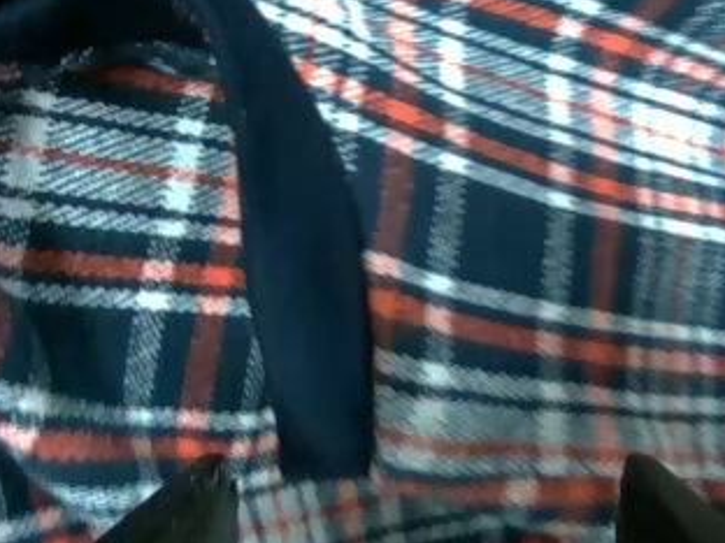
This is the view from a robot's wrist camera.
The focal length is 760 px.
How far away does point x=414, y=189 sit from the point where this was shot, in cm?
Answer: 15.4 cm.
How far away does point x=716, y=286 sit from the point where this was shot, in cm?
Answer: 16.3 cm.
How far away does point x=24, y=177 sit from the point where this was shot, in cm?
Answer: 14.8 cm.
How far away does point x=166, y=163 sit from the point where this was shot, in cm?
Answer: 15.5 cm.
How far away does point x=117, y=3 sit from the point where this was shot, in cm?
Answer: 14.1 cm.
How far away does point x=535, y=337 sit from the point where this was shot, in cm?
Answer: 15.8 cm.
